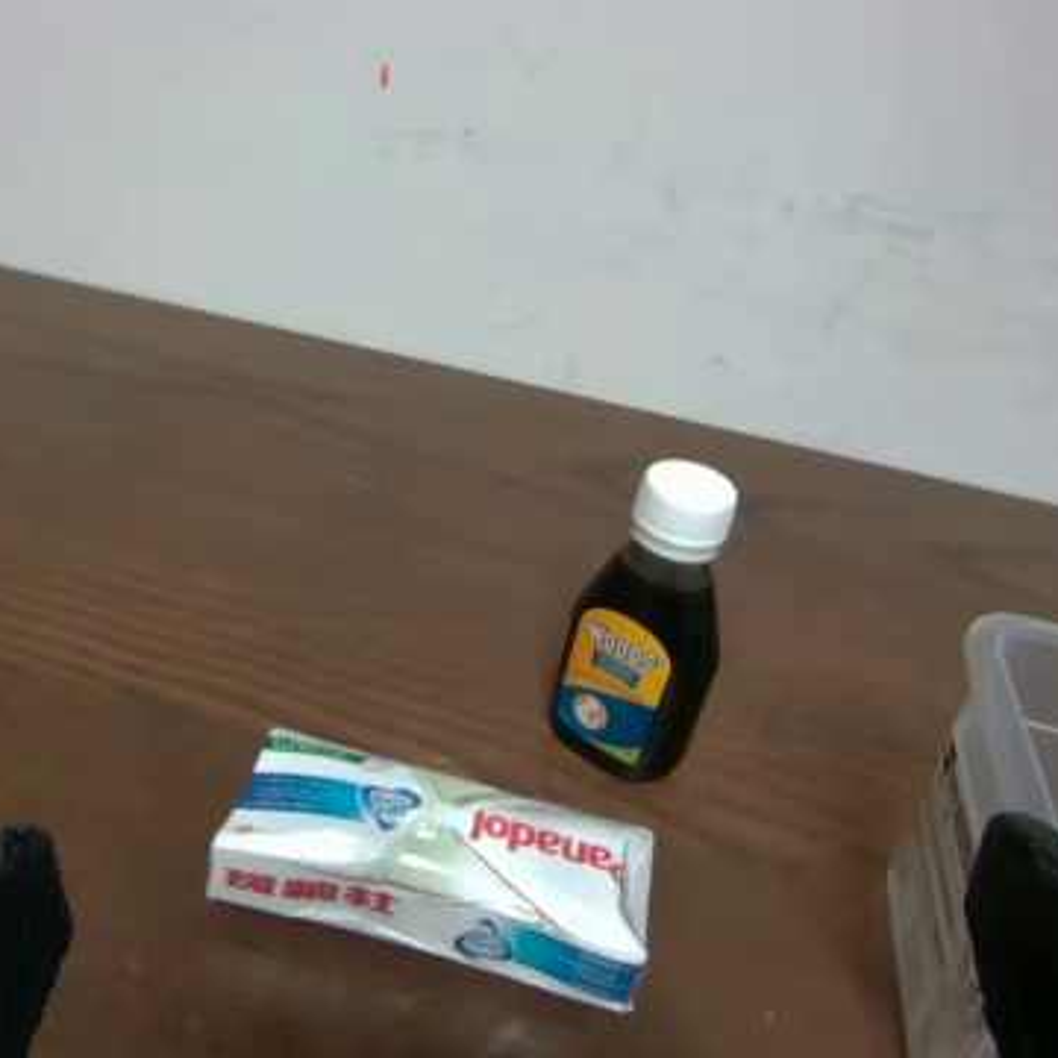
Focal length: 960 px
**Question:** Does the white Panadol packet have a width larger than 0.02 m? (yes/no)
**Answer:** Yes.

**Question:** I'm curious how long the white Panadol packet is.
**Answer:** 0.118 m.

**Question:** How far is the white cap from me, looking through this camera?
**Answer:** 0.289 m.

